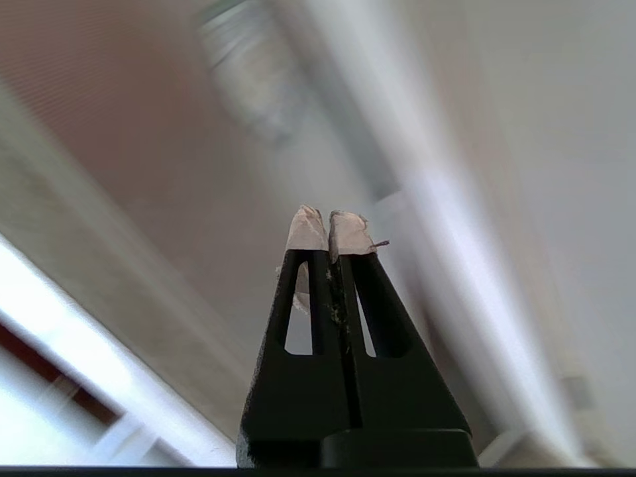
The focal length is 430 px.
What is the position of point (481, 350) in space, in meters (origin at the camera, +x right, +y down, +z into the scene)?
(0.359, 0.249, 0.963)

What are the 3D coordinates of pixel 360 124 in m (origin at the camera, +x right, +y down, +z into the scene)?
(0.064, -0.174, 0.658)

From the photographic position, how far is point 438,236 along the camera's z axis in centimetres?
79.3

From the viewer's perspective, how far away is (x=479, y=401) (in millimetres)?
1030

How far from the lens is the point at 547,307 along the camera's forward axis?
0.750 m

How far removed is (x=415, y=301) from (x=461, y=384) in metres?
0.292

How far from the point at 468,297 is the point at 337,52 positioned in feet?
1.803

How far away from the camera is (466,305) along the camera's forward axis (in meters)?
0.889

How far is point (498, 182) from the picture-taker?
0.609 metres

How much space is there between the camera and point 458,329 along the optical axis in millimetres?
908

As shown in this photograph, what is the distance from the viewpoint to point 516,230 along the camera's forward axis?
0.656 meters

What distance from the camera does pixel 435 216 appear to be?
77.5cm

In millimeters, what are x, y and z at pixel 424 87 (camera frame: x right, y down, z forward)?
(136, -196, 560)

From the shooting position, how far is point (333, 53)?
1.952ft
